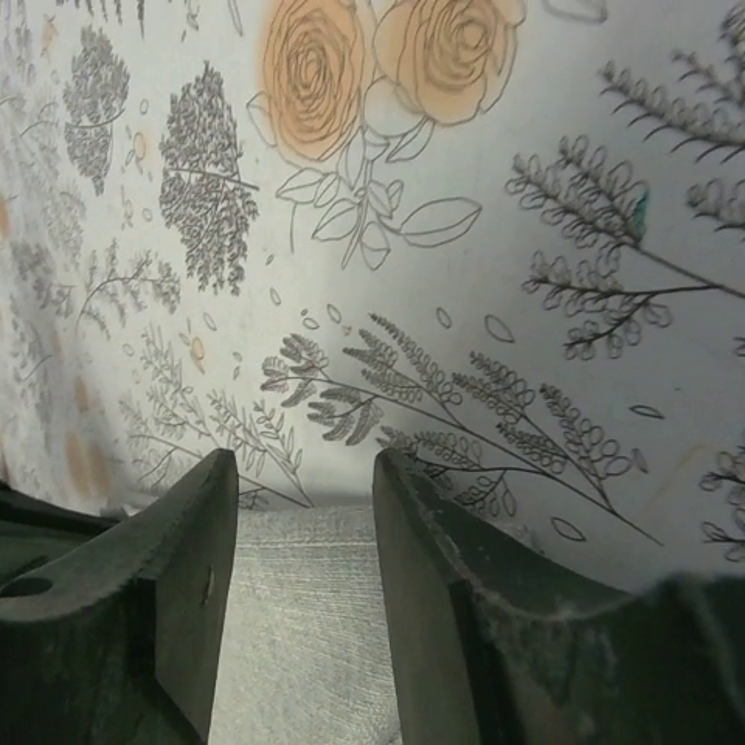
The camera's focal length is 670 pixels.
Input: how far the grey cloth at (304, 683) from gripper fingers
A. 6.0 inches
B. 1.8 inches
C. 3.3 inches
Output: C. 3.3 inches
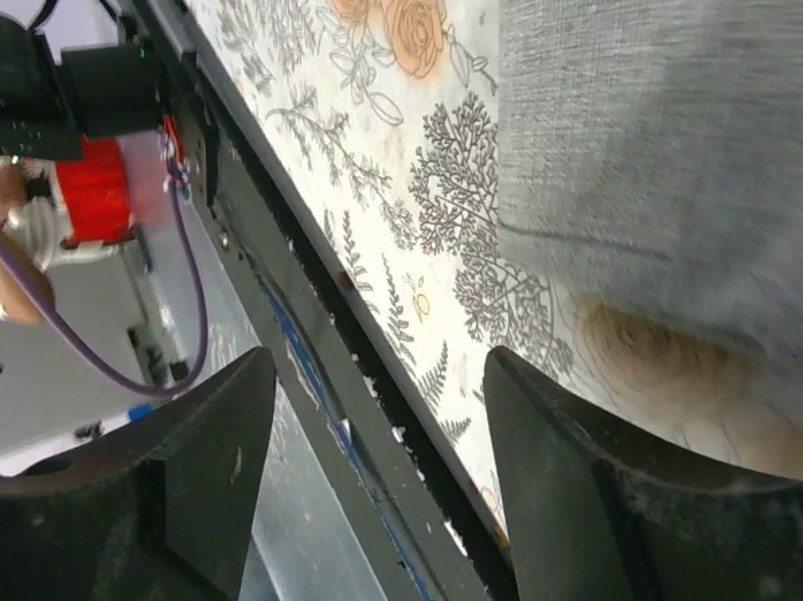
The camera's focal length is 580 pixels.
Input: how far the grey cloth at (722, 84) from gripper fingers
A. 5.4 inches
B. 3.7 inches
Output: B. 3.7 inches
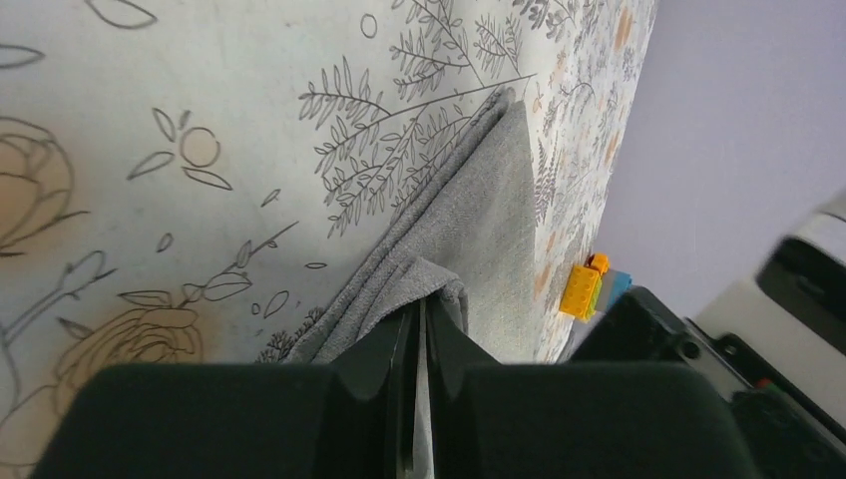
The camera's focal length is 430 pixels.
Input: how far the grey cloth at (453, 251) from gripper fingers
A. 3.1 inches
B. 1.6 inches
Output: B. 1.6 inches
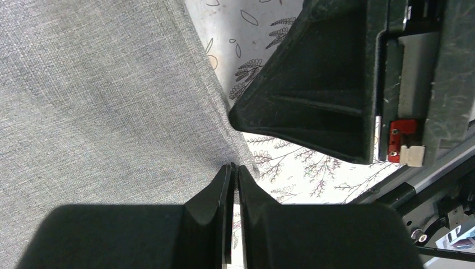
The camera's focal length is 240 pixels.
Input: how far the grey cloth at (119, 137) from gripper fingers
A. 1.3 inches
B. 2.8 inches
Output: B. 2.8 inches
